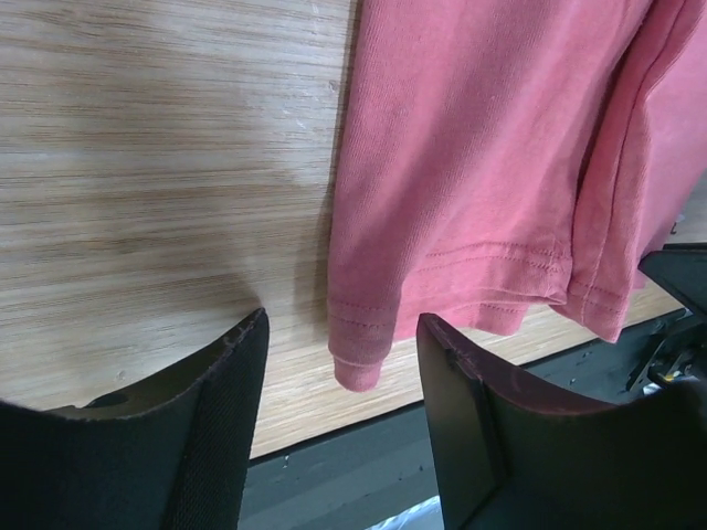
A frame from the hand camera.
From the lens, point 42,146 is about 3.7 inches away.
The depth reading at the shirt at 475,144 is 5.3 inches.
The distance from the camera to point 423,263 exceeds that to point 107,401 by 3.6 inches.
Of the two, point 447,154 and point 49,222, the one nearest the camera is point 49,222.
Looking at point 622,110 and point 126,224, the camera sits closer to point 126,224.
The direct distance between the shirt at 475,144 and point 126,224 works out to 4.1 inches.
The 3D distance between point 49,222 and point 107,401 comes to 2.1 inches.
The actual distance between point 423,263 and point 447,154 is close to 1.8 inches.
